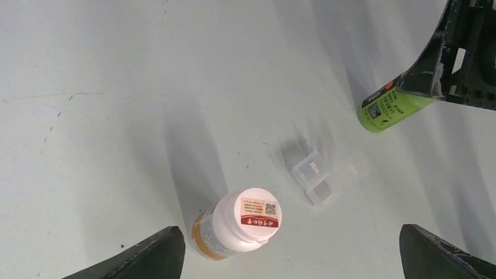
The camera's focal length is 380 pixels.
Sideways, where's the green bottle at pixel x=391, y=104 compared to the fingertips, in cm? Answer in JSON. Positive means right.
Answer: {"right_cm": 12.2}
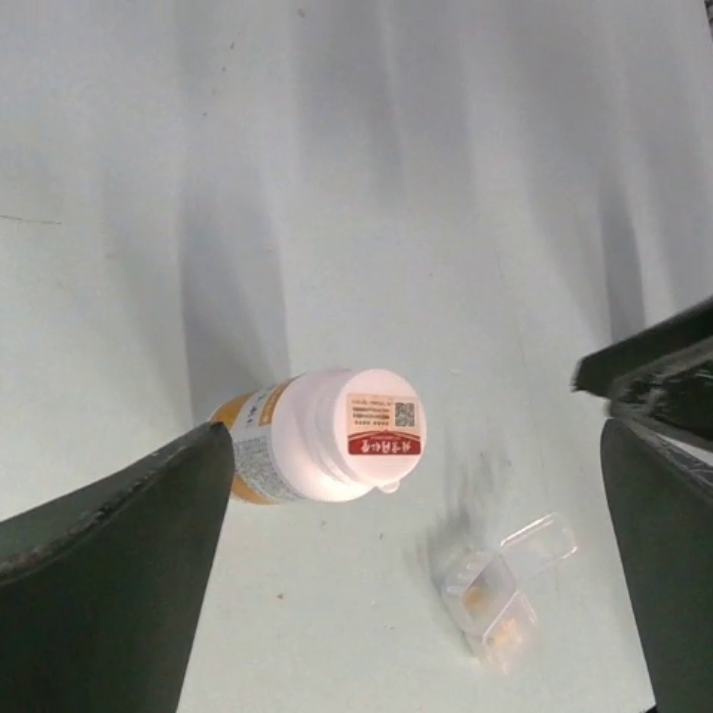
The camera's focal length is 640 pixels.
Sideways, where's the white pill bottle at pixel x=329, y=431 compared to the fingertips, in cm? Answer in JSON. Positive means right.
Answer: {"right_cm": -2.9}
